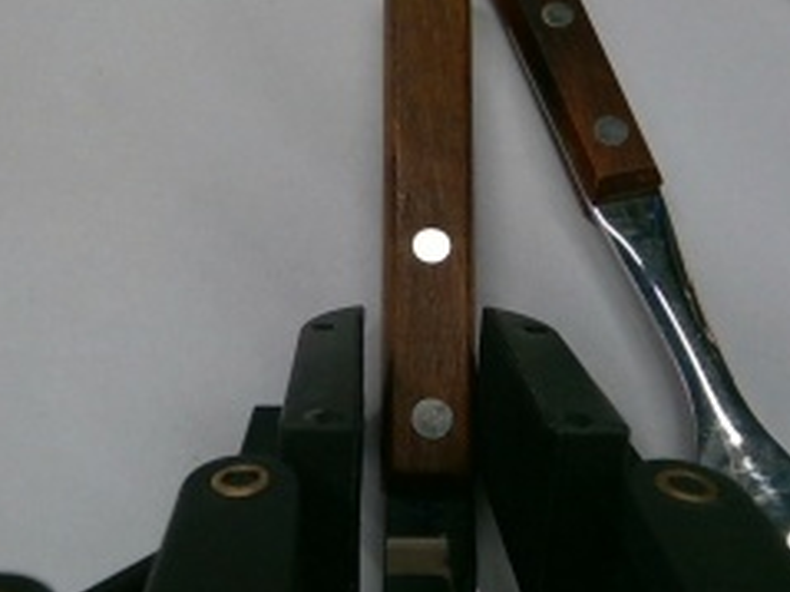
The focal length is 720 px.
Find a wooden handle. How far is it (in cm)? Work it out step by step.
Pixel: (599, 140)
Endpoints: (526, 68), (595, 37)
Size in the image = sqrt((595 - 526)**2 + (68 - 37)**2) = 76 px
Physical size ~ 1.3 cm
Distance = focal length * physical size / size in the image = 720 * 1.3 / 76 = 12.3 cm
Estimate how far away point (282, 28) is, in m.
0.142
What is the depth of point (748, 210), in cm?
12.6
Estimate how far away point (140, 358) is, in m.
0.114
